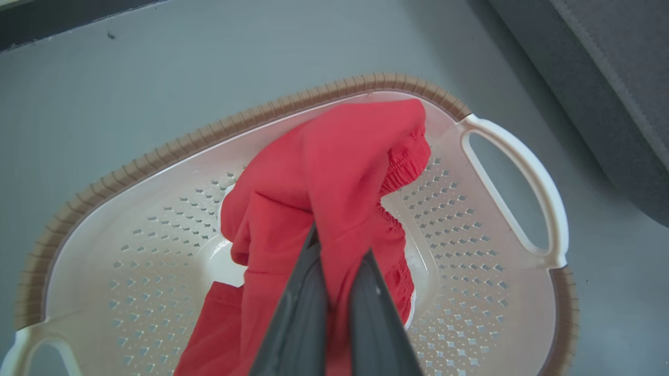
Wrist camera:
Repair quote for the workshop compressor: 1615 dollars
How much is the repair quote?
1615 dollars
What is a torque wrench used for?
It tightens a bolt or nut to a specific torque.
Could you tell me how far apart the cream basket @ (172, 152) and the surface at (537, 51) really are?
40.3 cm
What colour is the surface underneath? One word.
Grey
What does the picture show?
A gripper is over a pale plastic basket with perforated sides, with a piece of red fabric at its jaws.
